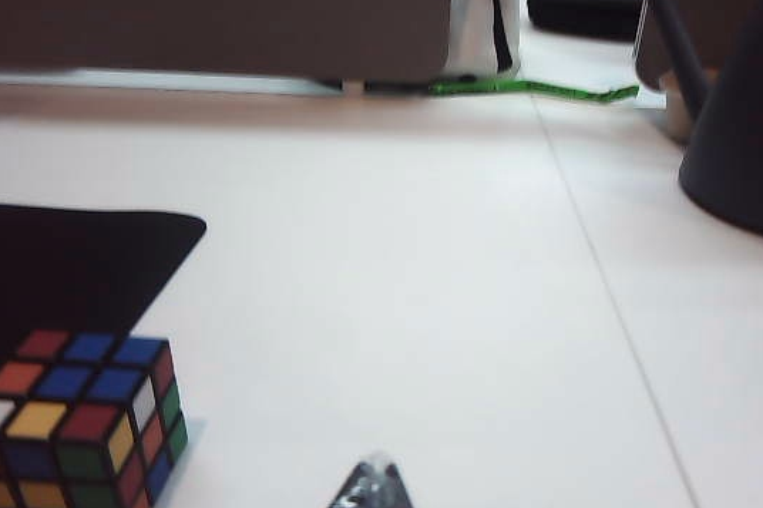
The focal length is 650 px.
Q: Estimate the distance between the fingertips and the cube located at (x=79, y=420). Report lengths in cm. Roughly is fine.
A: 18
